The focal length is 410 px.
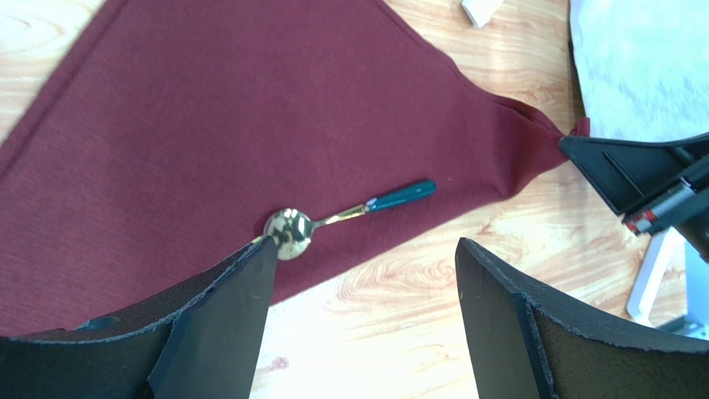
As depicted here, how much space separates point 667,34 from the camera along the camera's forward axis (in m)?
0.395

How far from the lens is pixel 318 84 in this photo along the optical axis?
361 mm

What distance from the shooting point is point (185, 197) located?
308 millimetres

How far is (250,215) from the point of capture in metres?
0.332

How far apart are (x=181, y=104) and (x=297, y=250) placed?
0.145 metres

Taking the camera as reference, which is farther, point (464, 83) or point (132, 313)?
point (464, 83)

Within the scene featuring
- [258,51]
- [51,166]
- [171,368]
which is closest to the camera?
[171,368]

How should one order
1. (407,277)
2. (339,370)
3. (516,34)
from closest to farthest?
(339,370) → (407,277) → (516,34)

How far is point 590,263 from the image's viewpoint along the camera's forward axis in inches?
22.41

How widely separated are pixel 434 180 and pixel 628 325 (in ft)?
1.167

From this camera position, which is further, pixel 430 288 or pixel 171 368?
pixel 430 288

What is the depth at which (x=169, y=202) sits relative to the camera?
0.992 feet

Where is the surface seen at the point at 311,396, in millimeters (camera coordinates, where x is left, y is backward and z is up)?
(37, -360, -173)

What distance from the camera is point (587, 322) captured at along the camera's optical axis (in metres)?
0.075

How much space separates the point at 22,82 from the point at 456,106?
0.369 meters

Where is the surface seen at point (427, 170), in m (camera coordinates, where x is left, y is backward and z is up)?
(-0.076, -0.420, 0.030)

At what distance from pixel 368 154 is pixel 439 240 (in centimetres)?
12.3

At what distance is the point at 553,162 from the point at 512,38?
159 millimetres

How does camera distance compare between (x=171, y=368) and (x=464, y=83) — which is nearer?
(x=171, y=368)

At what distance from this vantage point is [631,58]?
42.3 centimetres

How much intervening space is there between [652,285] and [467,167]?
0.421 metres

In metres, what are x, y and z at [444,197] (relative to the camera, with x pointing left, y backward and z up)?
(-0.096, -0.431, 0.002)

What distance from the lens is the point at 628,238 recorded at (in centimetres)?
61.9
